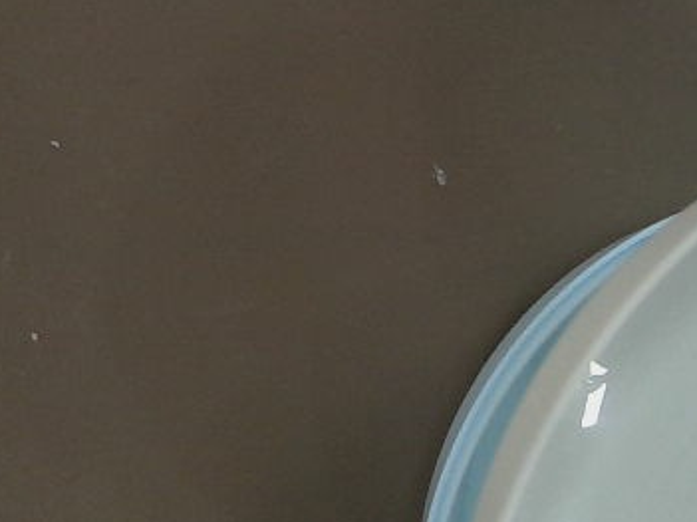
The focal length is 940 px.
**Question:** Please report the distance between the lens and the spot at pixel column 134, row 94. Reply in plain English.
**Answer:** Seen from the camera, the spot at pixel column 134, row 94 lies at a depth of 7.5 in.

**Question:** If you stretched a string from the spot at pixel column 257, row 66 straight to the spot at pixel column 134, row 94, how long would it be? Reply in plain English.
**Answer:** A string stretched from the spot at pixel column 257, row 66 to the spot at pixel column 134, row 94 would measure 1.0 in.

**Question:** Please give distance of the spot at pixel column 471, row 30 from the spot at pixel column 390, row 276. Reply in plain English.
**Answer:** Taking depth into account, the spot at pixel column 471, row 30 and the spot at pixel column 390, row 276 are 2.3 in apart.

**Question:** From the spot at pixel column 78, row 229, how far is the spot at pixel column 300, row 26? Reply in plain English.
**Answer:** Measured in 3D, the distance from the spot at pixel column 78, row 229 to the spot at pixel column 300, row 26 is 2.5 in.

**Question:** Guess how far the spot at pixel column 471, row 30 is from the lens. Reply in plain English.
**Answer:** The camera's distance to the spot at pixel column 471, row 30 comes out to 8.2 in.

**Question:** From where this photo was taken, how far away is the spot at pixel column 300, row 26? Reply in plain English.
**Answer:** From the lens, the spot at pixel column 300, row 26 is about 7.8 in away.

